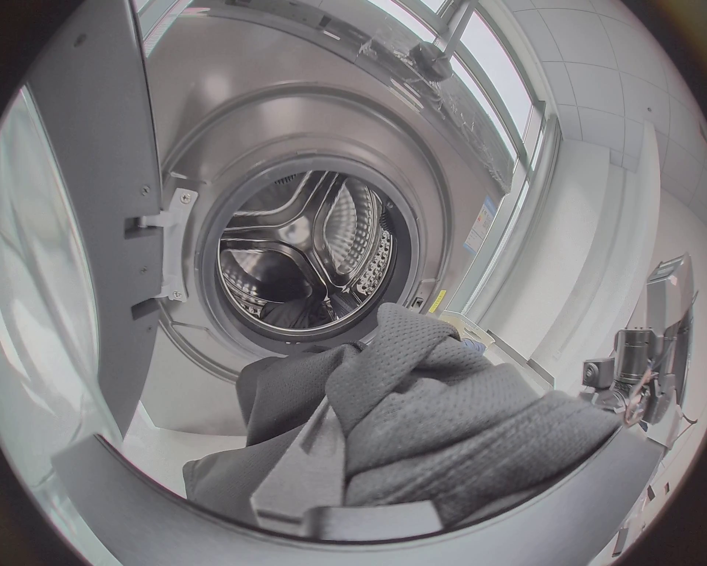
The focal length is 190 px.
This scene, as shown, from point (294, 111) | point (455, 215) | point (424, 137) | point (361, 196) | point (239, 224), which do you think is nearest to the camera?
point (294, 111)

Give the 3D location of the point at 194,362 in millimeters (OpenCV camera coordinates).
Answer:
(-238, 119, 223)

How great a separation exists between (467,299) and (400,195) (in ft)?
6.674

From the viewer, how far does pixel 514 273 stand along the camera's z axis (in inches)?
67.91

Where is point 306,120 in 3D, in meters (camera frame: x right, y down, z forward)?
(-0.047, -0.165, 0.155)

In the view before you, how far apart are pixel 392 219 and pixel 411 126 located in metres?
0.138

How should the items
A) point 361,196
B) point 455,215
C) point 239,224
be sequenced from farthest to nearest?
1. point 361,196
2. point 239,224
3. point 455,215

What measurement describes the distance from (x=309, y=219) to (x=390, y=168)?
0.984 ft

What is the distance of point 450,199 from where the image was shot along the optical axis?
0.263 metres

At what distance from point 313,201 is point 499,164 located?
1.361ft

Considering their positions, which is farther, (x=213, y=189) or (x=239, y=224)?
(x=239, y=224)

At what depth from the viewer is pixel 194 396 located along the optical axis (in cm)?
25.1

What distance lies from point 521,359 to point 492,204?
90.71 inches

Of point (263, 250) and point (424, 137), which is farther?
point (263, 250)

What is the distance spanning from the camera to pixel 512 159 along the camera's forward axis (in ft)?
0.910

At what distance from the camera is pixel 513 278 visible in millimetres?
1730

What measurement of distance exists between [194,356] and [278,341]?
0.144 meters

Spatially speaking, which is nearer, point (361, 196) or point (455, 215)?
point (455, 215)

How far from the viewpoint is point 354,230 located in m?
0.576

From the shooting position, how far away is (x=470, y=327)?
35.04 inches

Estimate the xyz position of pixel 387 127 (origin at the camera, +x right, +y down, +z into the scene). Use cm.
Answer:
(4.0, -18.2, 18.4)

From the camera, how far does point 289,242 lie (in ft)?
1.578

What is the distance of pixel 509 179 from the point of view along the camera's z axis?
286mm
